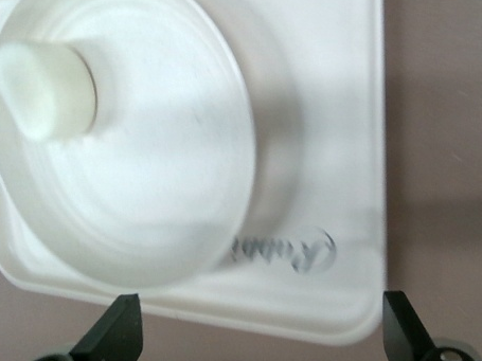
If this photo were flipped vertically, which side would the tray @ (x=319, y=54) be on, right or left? Right
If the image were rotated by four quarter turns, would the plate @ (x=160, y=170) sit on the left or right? Left
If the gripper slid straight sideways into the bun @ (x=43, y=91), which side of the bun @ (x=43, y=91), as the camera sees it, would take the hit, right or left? Right
